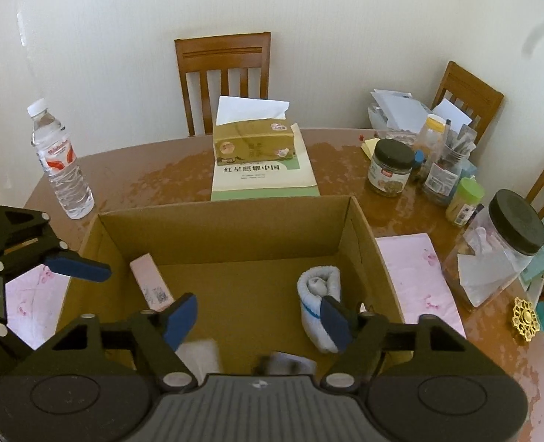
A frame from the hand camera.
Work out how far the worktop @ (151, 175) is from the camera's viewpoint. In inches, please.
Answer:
18.8 inches
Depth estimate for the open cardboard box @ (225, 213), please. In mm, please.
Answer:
283 millimeters
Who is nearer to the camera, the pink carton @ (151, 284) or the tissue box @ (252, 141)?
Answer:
the pink carton
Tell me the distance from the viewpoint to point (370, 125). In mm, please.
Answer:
1290 millimeters
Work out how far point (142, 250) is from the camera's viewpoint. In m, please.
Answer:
0.310 meters
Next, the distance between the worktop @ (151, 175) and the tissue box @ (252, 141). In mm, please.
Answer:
205 millimeters
